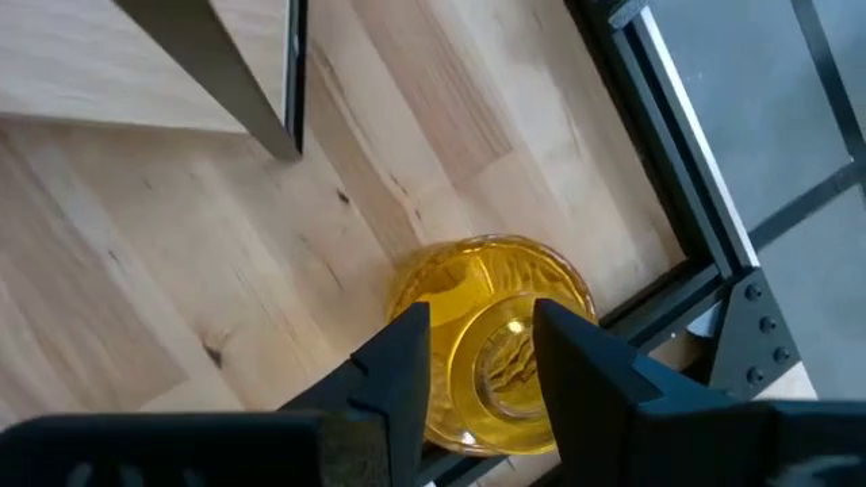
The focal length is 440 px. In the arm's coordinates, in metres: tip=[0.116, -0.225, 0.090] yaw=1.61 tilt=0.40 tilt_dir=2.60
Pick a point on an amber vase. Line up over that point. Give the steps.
Amber vase: pixel (490, 355)
Spot straight below the gripper: (458, 304)
Offset right in the picture ≈ 0.008 m
Offset up in the picture ≈ -0.014 m
Picture right, in the arm's axes = (cos(yaw), sin(yaw)) = (cos(1.61), sin(1.61)) = (-0.039, 0.999)
Picture up, in the arm's axes = (-sin(yaw), cos(yaw)) = (-0.999, -0.039)
Move = offset right · picture right + offset up · picture up = 0.008 · (-0.039, 0.999) + (-0.014) · (-0.999, -0.039) = (0.014, 0.009) m
New position = tip + move = (0.116, -0.225) + (0.014, 0.009) = (0.130, -0.216) m
Distance to move = √(0.014² + 0.009²) = 0.017 m
Lined up before the move (within 0.02 m)? 0.017 < 0.02, so yes
